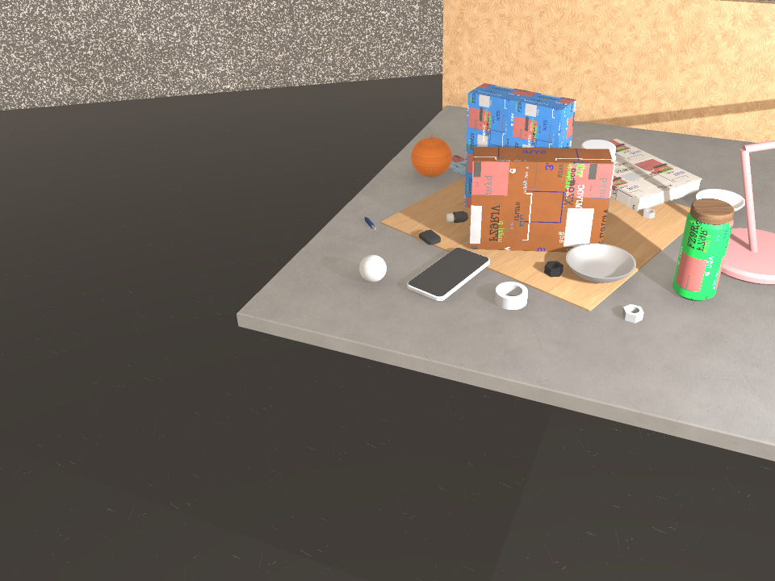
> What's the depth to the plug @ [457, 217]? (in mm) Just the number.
1340
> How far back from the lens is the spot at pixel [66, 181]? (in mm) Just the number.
3471
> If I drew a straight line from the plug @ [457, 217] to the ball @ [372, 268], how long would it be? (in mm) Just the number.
240
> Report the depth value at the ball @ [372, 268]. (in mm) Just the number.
1176
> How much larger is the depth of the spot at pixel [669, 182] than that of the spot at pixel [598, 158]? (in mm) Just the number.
222
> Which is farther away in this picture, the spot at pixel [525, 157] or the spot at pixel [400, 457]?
spot at pixel [400, 457]
